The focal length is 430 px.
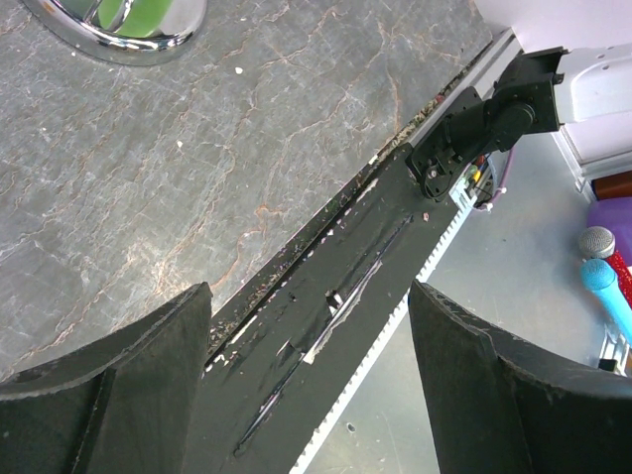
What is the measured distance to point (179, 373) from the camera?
112 mm

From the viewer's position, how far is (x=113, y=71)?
331mm

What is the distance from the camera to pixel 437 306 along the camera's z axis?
11.8 cm

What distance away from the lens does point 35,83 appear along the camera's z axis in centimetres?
29.8

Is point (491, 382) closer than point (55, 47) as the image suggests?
Yes

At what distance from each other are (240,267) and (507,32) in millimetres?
635

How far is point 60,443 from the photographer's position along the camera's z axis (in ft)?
0.197

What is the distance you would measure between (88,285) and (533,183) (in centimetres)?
63.9

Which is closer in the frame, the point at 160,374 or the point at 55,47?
the point at 160,374

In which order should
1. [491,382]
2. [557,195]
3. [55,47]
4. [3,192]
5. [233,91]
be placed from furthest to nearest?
1. [557,195]
2. [233,91]
3. [55,47]
4. [3,192]
5. [491,382]

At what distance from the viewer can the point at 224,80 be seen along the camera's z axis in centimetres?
38.7

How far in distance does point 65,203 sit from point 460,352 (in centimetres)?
29.0

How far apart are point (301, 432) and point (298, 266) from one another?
0.475 feet

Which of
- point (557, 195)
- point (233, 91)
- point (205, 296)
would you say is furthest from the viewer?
point (557, 195)

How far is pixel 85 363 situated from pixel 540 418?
0.261ft

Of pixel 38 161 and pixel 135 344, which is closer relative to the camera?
pixel 135 344

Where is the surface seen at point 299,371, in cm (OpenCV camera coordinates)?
(-1.5, 11.8, 37.7)

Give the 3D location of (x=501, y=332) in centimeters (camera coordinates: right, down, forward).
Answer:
(4.3, 2.2, 9.9)

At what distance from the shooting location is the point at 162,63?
0.355 m

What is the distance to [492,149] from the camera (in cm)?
51.2

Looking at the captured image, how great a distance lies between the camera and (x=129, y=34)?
32.7 centimetres

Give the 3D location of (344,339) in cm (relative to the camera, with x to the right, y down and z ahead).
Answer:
(2.8, 9.8, 41.2)

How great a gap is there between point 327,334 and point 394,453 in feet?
0.465
